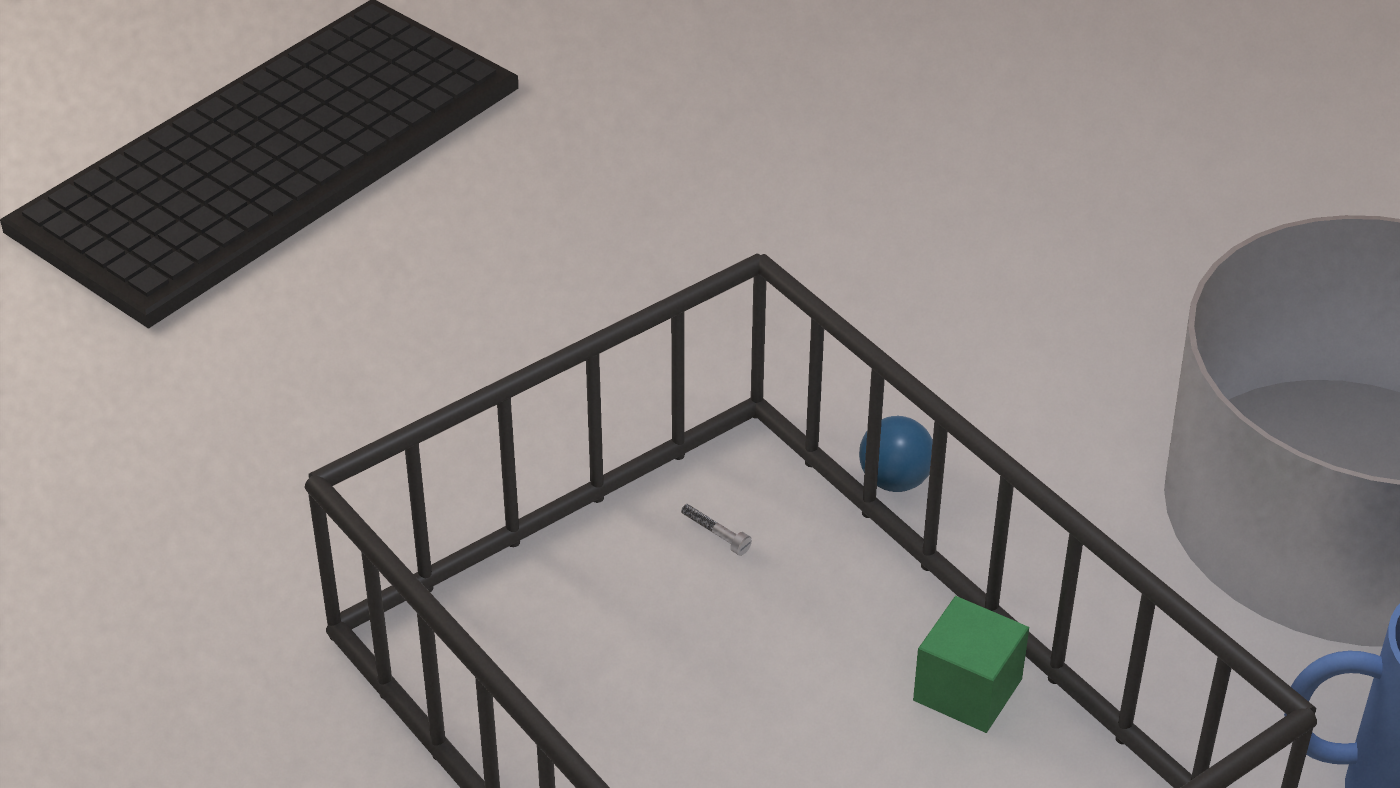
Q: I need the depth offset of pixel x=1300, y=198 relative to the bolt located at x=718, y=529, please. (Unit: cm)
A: 21 cm
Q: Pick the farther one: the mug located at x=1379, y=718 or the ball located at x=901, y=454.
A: the ball
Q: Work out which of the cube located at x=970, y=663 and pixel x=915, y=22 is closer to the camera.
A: the cube located at x=970, y=663
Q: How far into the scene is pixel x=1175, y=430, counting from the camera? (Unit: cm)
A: 128 cm
